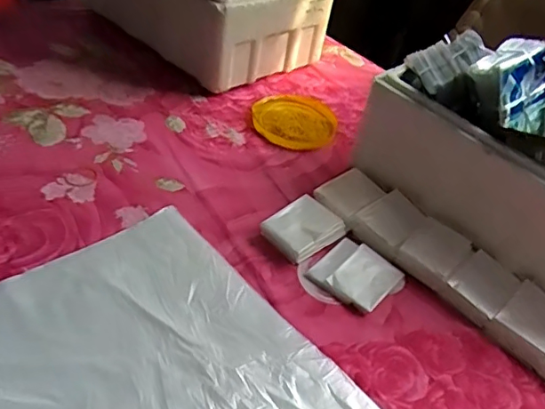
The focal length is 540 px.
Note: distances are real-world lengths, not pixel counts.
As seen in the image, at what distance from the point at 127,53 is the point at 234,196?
21.76 inches

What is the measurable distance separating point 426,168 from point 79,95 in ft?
1.774

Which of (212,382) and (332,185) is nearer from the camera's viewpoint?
(212,382)

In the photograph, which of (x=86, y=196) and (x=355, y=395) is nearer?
(x=355, y=395)

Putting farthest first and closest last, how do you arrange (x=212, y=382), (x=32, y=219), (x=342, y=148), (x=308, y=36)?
(x=308, y=36) > (x=342, y=148) > (x=32, y=219) > (x=212, y=382)

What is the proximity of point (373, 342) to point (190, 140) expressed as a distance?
1.345 feet

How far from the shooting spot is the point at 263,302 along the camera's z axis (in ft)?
1.899

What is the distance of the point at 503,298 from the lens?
60.6cm

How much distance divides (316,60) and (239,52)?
207 mm

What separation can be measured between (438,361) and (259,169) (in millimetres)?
348

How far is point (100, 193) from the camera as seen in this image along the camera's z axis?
2.233ft

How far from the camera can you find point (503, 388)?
0.544 m

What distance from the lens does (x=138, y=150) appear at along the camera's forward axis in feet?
2.536

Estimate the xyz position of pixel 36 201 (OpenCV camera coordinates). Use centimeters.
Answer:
(-28.6, -0.4, 65.8)

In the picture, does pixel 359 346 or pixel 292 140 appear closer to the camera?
pixel 359 346

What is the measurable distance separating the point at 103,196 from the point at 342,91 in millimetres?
474

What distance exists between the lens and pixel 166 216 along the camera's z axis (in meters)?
0.653

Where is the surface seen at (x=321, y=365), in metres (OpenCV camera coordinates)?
(0.048, 0.160, 0.529)

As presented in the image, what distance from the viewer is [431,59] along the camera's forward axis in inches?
26.98

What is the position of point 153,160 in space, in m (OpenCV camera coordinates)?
(-0.169, -0.063, 0.767)

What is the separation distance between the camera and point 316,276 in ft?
2.021

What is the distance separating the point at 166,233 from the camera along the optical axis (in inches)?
24.94

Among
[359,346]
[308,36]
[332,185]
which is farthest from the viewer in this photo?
[308,36]
